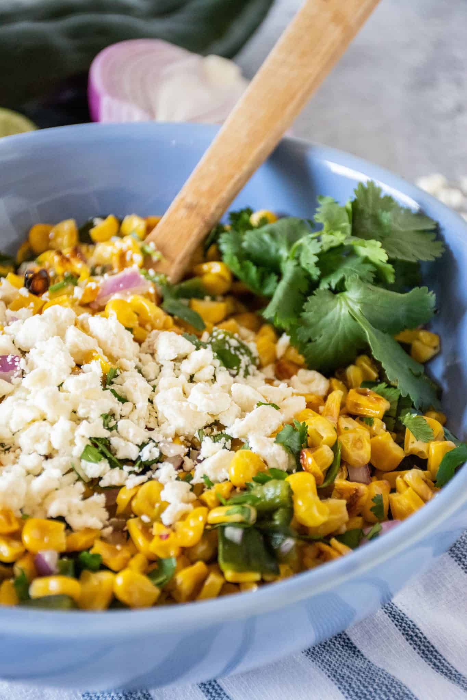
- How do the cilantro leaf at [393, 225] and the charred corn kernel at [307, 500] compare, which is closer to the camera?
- the charred corn kernel
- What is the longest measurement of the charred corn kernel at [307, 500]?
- around 13 millimetres
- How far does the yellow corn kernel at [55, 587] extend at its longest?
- around 10 millimetres
